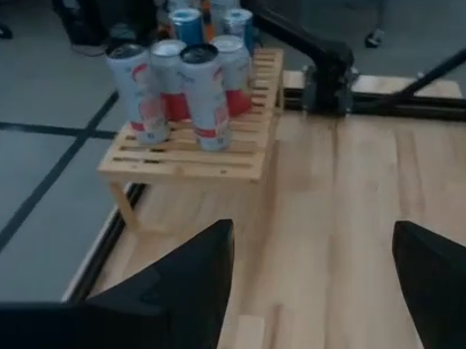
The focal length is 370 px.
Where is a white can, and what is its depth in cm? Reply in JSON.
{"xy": [234, 58], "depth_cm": 57.2}
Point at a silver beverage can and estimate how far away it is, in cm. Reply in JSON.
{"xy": [166, 49], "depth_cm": 57.4}
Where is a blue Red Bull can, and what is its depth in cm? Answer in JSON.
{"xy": [239, 16], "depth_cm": 63.5}
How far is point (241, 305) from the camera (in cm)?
58.5
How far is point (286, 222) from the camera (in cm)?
69.8
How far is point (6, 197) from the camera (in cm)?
186.8
